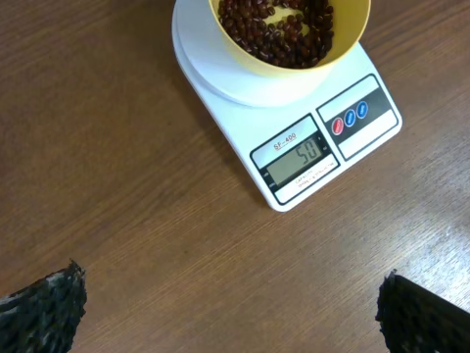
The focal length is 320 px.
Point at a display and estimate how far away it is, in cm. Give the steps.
Position in the image: (301, 157)
Edge pixels: (272, 176), (317, 146)
Size in pixels = sqrt((317 - 272)^2 + (176 - 146)^2) = 54 px
Physical size: about 5.0 cm
Distance from the camera = focal length * physical size / size in pixels = 320 * 5.0 / 54 = 29.6 cm
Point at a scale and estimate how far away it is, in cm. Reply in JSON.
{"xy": [303, 124], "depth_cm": 28.2}
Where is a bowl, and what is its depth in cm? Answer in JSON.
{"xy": [351, 15], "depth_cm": 23.9}
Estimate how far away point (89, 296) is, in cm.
27.0
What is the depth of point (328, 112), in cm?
28.7
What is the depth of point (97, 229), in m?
0.274
